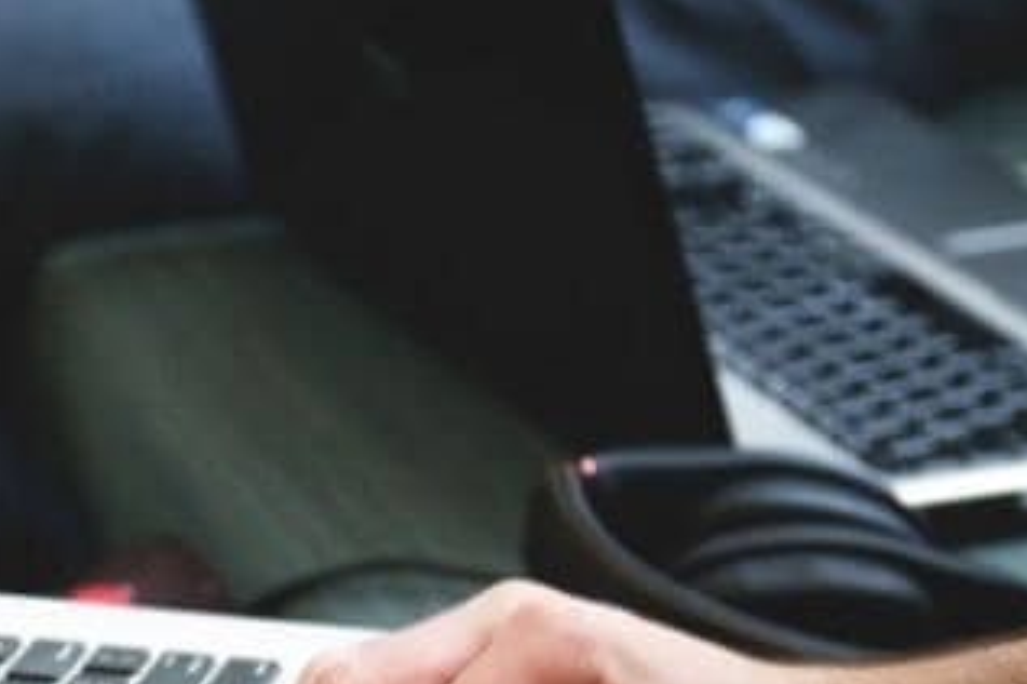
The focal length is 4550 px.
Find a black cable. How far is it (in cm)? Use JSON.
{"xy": [361, 572], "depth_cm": 138.9}
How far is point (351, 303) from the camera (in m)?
1.607
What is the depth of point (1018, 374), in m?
1.418
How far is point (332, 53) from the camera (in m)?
1.518
